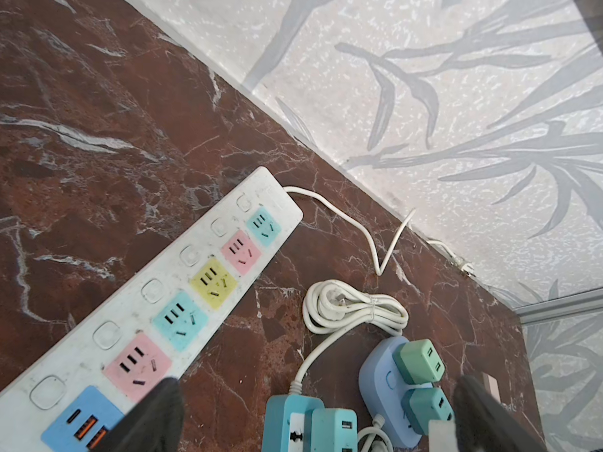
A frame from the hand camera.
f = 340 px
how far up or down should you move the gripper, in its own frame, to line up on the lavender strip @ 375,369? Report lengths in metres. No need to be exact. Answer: down: 0.25
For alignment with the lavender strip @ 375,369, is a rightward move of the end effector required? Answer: yes
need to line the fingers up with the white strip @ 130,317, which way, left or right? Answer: left
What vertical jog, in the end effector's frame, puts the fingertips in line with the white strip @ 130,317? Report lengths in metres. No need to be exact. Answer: down: 0.10
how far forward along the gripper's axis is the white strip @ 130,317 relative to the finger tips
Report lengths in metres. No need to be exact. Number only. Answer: 0.13
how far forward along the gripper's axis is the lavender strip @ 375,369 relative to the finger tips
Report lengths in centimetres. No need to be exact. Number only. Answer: 21
